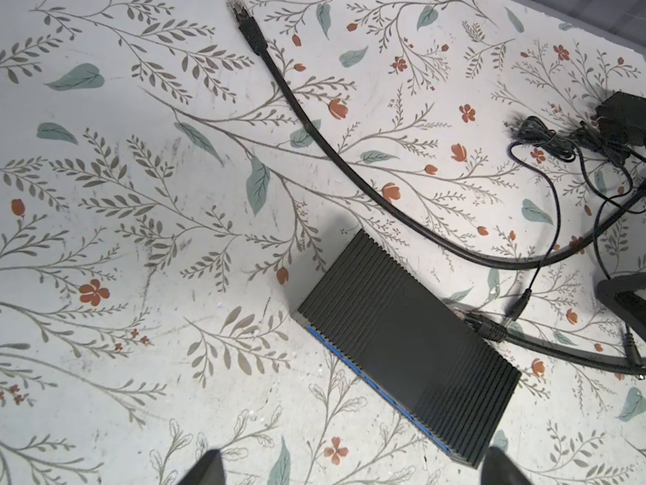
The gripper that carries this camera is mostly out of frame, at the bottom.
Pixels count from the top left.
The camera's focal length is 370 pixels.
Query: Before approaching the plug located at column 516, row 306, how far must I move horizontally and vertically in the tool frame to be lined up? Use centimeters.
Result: right 12.4 centimetres / down 6.1 centimetres
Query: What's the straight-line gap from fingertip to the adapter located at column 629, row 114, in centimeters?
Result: 39.8 centimetres
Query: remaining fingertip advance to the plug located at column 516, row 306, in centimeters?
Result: 16.3 centimetres
